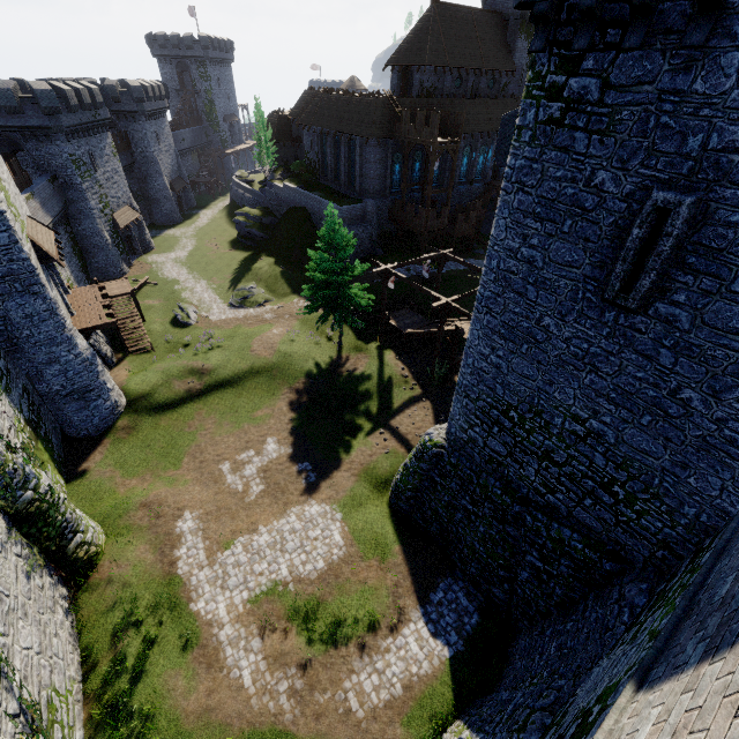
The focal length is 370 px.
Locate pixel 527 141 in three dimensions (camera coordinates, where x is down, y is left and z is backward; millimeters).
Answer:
(-5564, -3846, -9016)

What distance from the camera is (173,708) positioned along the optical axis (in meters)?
12.7

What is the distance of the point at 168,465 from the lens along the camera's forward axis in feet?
71.5

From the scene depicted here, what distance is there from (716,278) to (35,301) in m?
26.5

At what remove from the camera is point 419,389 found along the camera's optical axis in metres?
26.7

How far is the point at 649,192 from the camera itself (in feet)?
24.4

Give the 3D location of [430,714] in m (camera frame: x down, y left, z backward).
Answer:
(11.83, -2.08, -12.68)

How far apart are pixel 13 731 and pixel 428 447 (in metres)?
14.6

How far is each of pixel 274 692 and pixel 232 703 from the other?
140 centimetres

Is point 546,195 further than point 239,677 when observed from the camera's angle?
No

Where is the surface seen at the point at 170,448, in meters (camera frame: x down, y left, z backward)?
(4.90, 12.35, -22.91)

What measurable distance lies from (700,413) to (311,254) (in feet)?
72.9

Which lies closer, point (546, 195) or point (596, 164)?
point (596, 164)

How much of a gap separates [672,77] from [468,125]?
4412cm

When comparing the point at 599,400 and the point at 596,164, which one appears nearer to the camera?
the point at 596,164

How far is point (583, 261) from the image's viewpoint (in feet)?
29.2

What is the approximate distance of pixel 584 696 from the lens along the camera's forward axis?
7496 mm

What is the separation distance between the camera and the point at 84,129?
120 feet

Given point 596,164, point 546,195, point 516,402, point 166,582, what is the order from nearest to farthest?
point 596,164
point 546,195
point 516,402
point 166,582

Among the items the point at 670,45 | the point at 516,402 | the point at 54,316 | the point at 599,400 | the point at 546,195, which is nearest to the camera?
the point at 670,45

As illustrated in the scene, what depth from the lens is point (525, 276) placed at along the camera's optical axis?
405 inches

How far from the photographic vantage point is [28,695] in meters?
10.3

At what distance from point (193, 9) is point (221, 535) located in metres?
86.0
